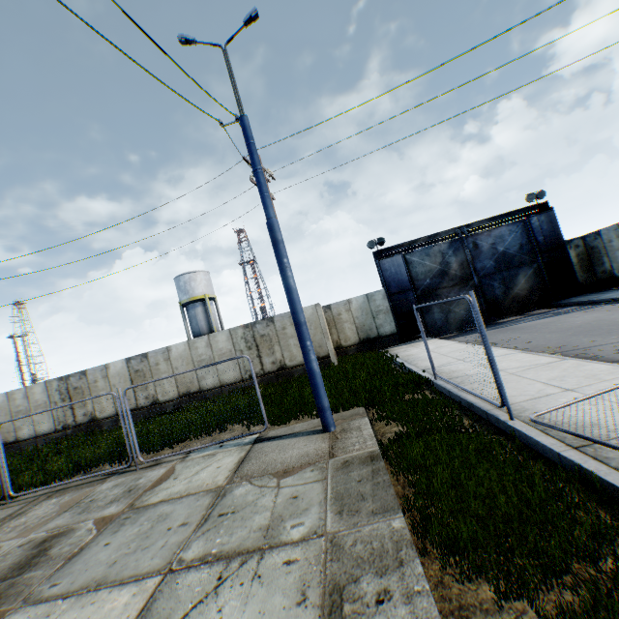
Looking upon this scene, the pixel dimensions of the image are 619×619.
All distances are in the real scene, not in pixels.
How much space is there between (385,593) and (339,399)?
6500 mm

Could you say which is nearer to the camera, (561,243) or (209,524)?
(209,524)

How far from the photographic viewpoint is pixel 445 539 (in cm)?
311

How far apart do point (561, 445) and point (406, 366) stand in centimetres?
796

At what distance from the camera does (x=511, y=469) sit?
376 centimetres

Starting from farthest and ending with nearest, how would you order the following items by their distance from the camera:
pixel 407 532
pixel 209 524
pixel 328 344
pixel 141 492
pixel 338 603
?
pixel 328 344 → pixel 141 492 → pixel 209 524 → pixel 407 532 → pixel 338 603

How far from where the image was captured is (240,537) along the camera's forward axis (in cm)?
398

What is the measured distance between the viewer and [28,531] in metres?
6.11

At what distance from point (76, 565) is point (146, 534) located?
2.97 feet

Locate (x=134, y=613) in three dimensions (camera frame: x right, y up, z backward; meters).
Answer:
(-1.79, -3.13, -3.18)

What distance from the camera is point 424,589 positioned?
2557mm

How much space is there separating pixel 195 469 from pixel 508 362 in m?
8.49

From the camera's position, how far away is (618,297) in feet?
46.4

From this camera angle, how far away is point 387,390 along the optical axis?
9.09 meters

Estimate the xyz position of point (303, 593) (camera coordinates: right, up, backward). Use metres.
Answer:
(-0.06, -2.62, -2.85)

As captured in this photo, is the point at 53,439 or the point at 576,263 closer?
the point at 53,439

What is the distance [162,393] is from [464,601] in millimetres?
17317

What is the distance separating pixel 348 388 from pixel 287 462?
465 centimetres

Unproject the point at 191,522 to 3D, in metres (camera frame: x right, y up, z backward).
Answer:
(-1.79, -3.23, -4.69)

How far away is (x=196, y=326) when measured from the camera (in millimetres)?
35406

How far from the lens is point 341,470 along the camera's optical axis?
16.4 ft

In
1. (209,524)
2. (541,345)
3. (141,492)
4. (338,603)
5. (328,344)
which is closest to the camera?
(338,603)

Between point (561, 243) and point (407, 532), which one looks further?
point (561, 243)
